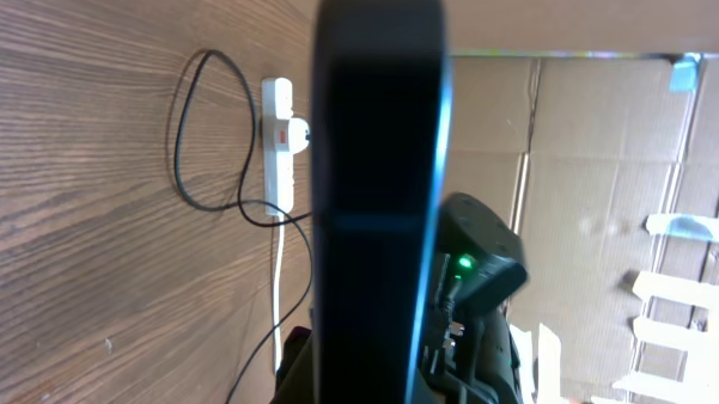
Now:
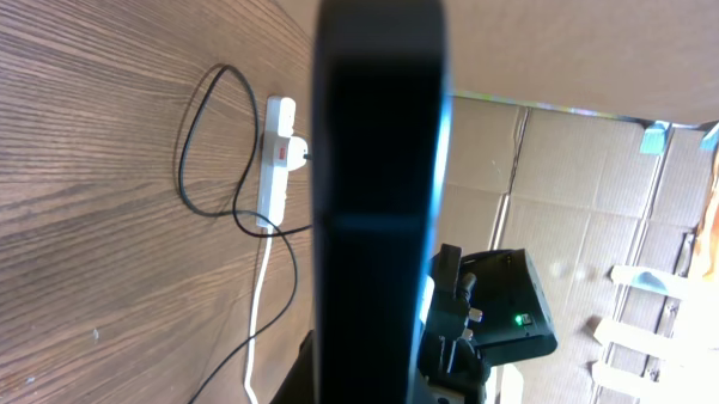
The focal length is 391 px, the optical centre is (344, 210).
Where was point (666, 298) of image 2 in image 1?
[710, 243]
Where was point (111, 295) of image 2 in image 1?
[119, 303]
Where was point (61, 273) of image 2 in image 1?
[60, 286]
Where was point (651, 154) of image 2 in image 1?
[682, 92]
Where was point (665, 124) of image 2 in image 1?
[696, 57]
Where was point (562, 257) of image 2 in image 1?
[592, 212]
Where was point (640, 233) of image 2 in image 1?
[675, 178]
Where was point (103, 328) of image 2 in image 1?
[115, 336]
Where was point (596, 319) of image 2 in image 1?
[633, 273]
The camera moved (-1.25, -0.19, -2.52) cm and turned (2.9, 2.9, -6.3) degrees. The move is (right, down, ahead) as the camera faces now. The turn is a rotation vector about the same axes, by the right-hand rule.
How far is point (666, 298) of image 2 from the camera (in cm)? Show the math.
Same point in image 1: (710, 243)
Lens distortion: small
With the camera's turn undone = (710, 243) rotated by (-2.9, -2.9, 6.3) degrees = (671, 299)
Shift in x = 671 − 666 = 5 px, too small to triangulate
Estimated depth ≈ 89.5 cm
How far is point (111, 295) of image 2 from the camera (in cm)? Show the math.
Same point in image 1: (119, 303)
Lens distortion: small
With the camera's turn undone = (119, 303) rotated by (-2.9, -2.9, 6.3) degrees = (78, 300)
Shift in x = 78 − 111 = -33 px
Pixels from centre = 78 − 344 = -266 px
Depth = (focal length × move right − pixels from centre × move ahead) / shift = (391 × (-1.25) − (-266) × (-2.52)) / (-33) = (-488.75 − 670.32) / (-33) = -1159.07 / (-33) = 35.1 cm
